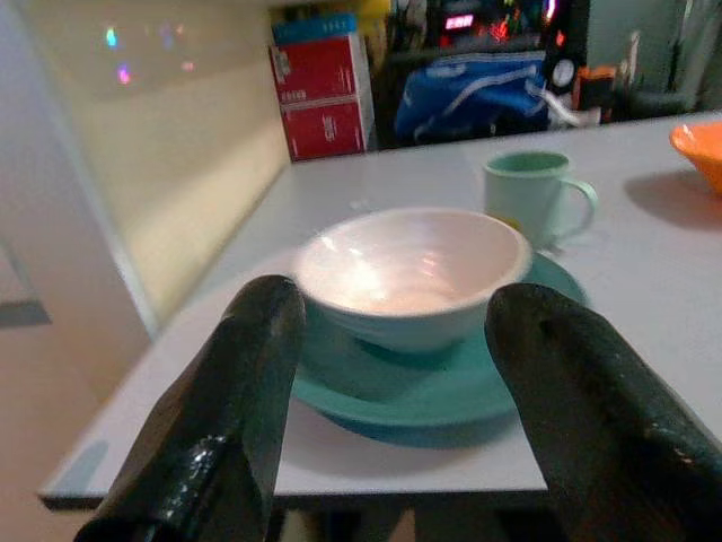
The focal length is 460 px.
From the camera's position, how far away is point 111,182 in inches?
14.48

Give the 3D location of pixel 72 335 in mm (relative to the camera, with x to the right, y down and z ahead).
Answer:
(-267, 63, 417)

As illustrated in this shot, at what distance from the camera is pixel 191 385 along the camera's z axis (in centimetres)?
6.3

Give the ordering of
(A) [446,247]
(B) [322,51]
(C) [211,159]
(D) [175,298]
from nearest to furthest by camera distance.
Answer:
1. (A) [446,247]
2. (D) [175,298]
3. (C) [211,159]
4. (B) [322,51]

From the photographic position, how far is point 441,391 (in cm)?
27.5

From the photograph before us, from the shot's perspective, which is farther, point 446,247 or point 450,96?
point 450,96

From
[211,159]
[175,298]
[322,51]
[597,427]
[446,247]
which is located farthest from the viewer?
[322,51]

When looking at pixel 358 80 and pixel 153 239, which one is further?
pixel 358 80

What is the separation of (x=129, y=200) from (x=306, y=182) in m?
0.42

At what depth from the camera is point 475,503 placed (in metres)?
0.23

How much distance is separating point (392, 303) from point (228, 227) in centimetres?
31.1

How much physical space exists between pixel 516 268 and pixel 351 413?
137mm

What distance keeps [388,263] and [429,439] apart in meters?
0.15

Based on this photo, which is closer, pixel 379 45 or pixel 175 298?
pixel 175 298

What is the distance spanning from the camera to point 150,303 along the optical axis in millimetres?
404

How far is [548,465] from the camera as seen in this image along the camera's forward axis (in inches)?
3.06

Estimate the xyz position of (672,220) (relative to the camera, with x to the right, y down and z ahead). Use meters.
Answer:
(0.321, -0.048, 0.470)

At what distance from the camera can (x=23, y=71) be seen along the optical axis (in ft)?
0.99

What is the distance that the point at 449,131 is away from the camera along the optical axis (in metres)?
0.93

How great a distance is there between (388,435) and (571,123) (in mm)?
821

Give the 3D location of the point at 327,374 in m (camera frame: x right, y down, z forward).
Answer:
(-0.023, 0.070, 0.298)

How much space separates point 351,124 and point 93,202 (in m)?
0.62

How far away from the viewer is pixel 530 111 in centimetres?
86.5
